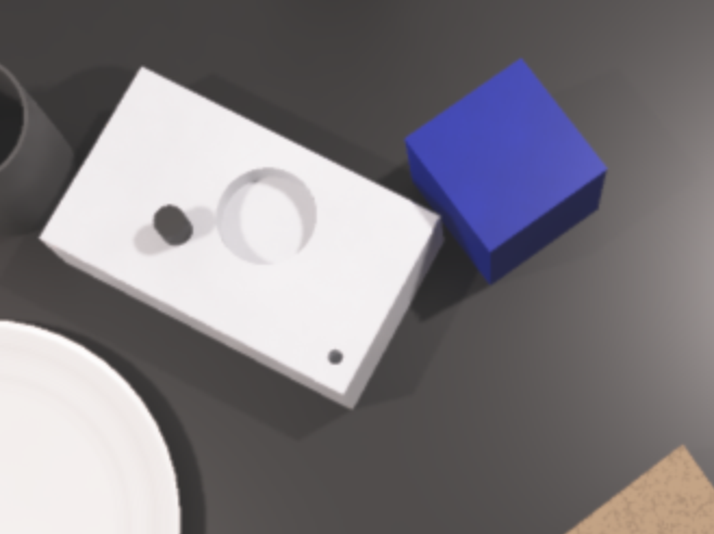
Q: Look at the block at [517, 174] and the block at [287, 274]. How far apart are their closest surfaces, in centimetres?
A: 0.4
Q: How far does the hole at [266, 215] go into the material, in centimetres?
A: 1.2
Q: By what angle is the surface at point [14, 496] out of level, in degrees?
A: 0
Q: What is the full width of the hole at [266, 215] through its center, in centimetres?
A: 3.8
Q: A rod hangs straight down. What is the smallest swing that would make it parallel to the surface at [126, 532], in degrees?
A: 70
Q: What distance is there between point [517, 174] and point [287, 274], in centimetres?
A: 9.4
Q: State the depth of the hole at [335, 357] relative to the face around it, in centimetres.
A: 1.0
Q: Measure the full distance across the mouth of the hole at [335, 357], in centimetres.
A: 0.6
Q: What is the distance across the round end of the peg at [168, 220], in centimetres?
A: 1.2
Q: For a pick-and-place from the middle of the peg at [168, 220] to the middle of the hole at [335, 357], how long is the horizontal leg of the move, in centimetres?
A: 7.7
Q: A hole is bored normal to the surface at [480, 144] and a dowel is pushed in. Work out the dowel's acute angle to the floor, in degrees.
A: 90
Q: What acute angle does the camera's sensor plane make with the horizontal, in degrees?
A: 15
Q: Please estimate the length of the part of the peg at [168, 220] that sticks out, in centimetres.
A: 1.4
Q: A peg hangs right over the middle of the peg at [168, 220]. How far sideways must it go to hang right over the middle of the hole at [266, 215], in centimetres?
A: 3.4
